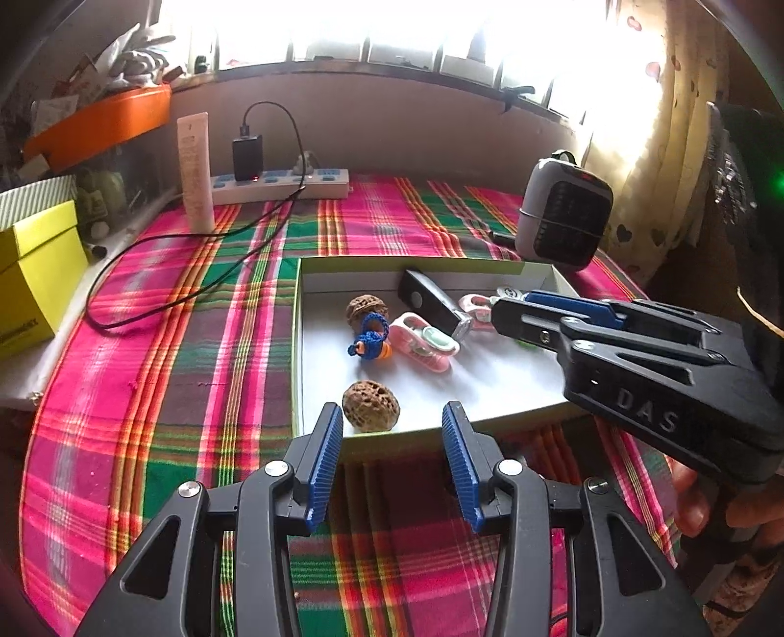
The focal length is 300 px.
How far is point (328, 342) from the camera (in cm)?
20.8
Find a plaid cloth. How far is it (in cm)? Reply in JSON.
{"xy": [170, 399], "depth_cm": 15.7}
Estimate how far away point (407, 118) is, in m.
0.47
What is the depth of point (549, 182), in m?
0.27
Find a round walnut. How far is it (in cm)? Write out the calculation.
Location: (366, 304)
Edge pixels: (347, 320), (384, 303)
Size in pixels = √((384 − 347)² + (320 − 303)²) = 41 px
Physical size ≈ 2.9 cm
Depth = focal length × physical size ÷ size in pixels = 300 × 2.9 ÷ 41 = 21.2 cm
